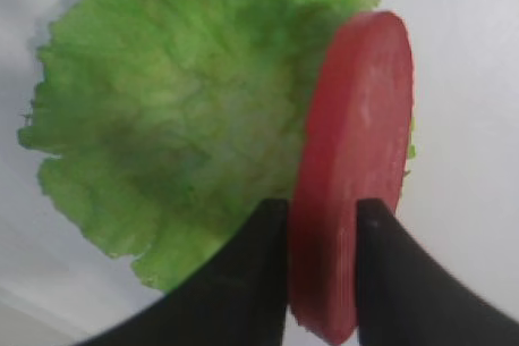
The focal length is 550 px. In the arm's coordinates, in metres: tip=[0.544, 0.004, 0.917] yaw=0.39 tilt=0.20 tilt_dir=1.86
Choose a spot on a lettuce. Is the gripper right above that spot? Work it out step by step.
Lettuce: pixel (176, 90)
Spot straight below the gripper: (323, 240)
Offset right in the image ≈ -0.044 m
Offset up in the image ≈ 0.027 m
Image right, in the arm's axes = (cos(yaw), sin(yaw)) = (cos(0.39), sin(0.39)) = (0.925, 0.380)
Image up, in the arm's axes = (-sin(yaw), cos(yaw)) = (-0.380, 0.925)
Move = offset right · image right + offset up · image up = -0.044 · (0.925, 0.380) + 0.027 · (-0.380, 0.925) = (-0.051, 0.008) m
Goal = tip + move = (0.544, 0.004) + (-0.051, 0.008) = (0.493, 0.012) m
Length of the move = √((-0.051)² + 0.008²) = 0.052 m
Lined up (within 0.02 m)? 0.052 ≥ 0.02, so no
